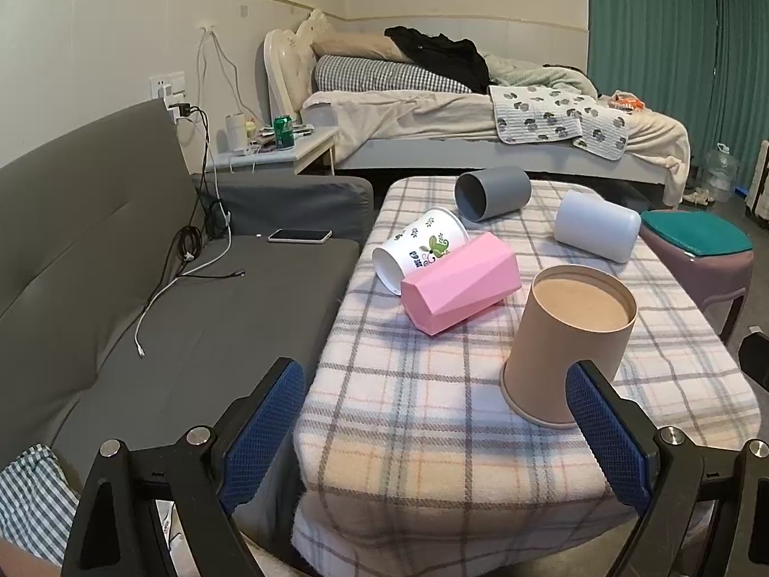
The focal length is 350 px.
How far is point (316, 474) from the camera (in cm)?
19.0
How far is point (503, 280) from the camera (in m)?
0.309
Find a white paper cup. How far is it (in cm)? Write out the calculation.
Position in the image: (439, 232)
Endpoints: (379, 277), (456, 217)
Apparent size = sqrt((456 - 379)**2 + (277 - 217)**2) = 98 px
Real size ~ 10.1 cm
Distance from the camera = focal length * real size / apparent size = 350 * 10.1 / 98 = 36.1 cm
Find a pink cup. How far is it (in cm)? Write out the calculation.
Position in the image: (476, 275)
Endpoints: (406, 312), (515, 254)
Apparent size = sqrt((515 - 406)**2 + (312 - 254)**2) = 123 px
Real size ~ 10.8 cm
Distance from the camera = focal length * real size / apparent size = 350 * 10.8 / 123 = 30.7 cm
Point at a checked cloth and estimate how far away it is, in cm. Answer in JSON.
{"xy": [429, 485], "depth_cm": 18.7}
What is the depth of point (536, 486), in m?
0.182
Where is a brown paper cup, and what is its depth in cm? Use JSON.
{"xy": [578, 314], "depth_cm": 20.3}
